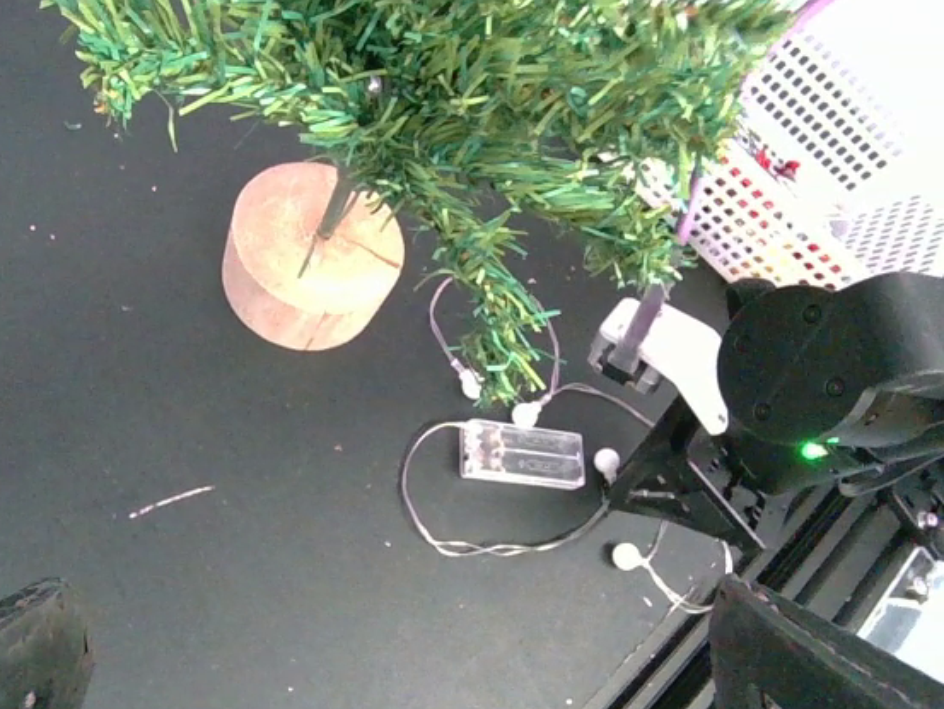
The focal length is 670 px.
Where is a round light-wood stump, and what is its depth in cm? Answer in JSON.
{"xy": [313, 313], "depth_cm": 34.7}
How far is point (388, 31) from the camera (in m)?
0.215
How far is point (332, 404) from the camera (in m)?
0.382
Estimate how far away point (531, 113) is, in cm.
20.5
